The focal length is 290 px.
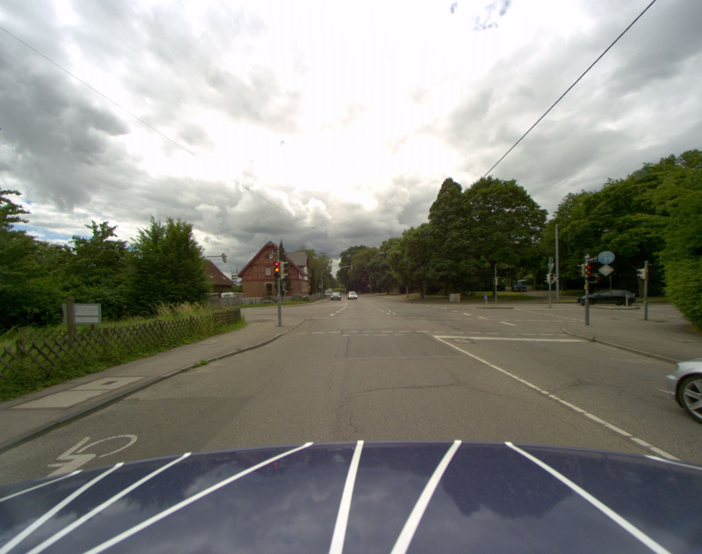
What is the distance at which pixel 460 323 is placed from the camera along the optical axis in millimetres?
13362

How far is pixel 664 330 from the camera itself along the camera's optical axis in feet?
35.2

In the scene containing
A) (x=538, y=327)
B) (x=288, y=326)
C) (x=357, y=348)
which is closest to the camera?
(x=357, y=348)

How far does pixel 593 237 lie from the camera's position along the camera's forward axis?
105ft

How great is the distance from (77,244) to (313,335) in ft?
62.4

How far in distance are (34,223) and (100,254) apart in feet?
11.5

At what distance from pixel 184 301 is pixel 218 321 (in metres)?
9.20

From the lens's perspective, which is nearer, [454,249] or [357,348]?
[357,348]

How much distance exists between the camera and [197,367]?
22.4 feet

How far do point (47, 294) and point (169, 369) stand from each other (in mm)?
16436

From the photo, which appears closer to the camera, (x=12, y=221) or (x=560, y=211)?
(x=12, y=221)

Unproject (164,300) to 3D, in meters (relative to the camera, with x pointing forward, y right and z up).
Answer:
(19.04, -12.04, -1.60)

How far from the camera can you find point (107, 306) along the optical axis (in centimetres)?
1812

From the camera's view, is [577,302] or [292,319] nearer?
[292,319]

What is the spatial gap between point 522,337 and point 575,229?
31751 mm

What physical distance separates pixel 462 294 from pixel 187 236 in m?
40.2

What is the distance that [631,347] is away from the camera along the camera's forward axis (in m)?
7.79

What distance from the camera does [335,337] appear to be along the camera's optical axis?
11052 mm

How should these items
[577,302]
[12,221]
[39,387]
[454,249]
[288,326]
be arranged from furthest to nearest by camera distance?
[454,249]
[577,302]
[12,221]
[288,326]
[39,387]

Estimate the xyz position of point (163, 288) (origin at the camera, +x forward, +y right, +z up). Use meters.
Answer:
(19.12, -12.07, -0.83)

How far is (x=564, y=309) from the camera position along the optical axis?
21072 mm

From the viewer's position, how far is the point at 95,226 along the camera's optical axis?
22177mm

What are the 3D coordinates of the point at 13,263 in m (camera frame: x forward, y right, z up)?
(15.64, -17.39, 0.64)
